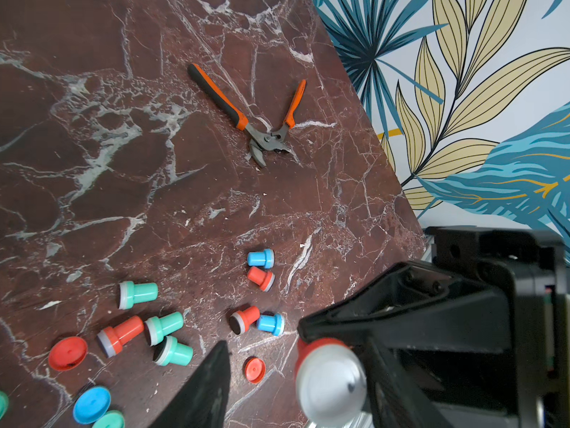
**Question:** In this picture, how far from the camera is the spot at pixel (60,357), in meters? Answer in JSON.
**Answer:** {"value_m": 0.235}

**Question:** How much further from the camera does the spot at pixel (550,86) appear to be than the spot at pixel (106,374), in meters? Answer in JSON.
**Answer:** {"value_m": 0.142}

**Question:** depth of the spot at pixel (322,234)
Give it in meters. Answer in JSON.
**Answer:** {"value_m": 0.433}

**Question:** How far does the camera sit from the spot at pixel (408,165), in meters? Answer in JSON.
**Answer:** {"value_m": 0.635}

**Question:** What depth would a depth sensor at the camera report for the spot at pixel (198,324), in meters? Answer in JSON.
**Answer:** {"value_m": 0.301}

